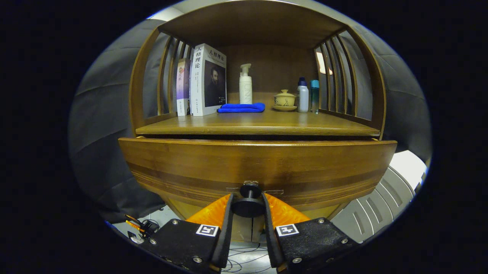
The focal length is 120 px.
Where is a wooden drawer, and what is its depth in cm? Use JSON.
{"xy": [255, 167], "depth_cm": 12.7}
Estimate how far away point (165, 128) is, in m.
0.192
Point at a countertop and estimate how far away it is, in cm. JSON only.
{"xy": [259, 123], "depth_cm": 18.7}
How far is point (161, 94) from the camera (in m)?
0.273
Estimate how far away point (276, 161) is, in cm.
12.3
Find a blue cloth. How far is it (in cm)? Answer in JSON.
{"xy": [241, 108], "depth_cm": 36.8}
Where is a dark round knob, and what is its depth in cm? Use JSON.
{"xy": [248, 206], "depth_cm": 10.5}
